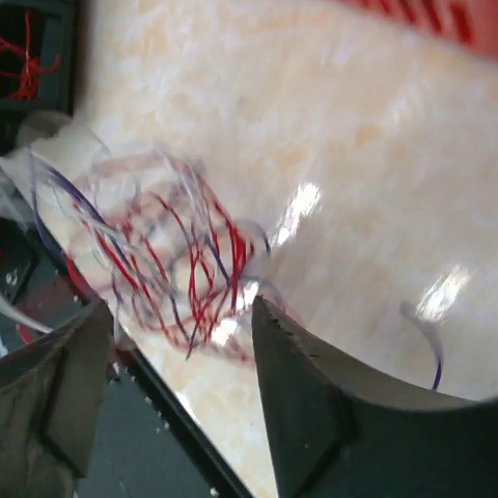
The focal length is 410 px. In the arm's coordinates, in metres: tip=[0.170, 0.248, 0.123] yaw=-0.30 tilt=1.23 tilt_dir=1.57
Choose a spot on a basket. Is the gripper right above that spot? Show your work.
Basket: pixel (486, 26)
Going straight down, the gripper lands at: (307, 323)
Error right in the picture ~ 0.103 m
Error up in the picture ~ 0.106 m
Picture right, in the arm's axes = (cos(yaw), sin(yaw)) = (cos(-0.30), sin(-0.30)) = (0.955, -0.296)
Picture up, in the arm's axes = (-sin(yaw), cos(yaw)) = (0.296, 0.955)
Move = error right * picture right + error up * picture up = 0.103 * (0.955, -0.296) + 0.106 * (0.296, 0.955) = (0.130, 0.071) m
New position = tip + move = (0.170, 0.248) + (0.130, 0.071) = (0.300, 0.319) m
Length of the move = sqrt(0.130**2 + 0.071**2) = 0.148 m
Lined up (within 0.02 m)? 0.148 >= 0.02, so no
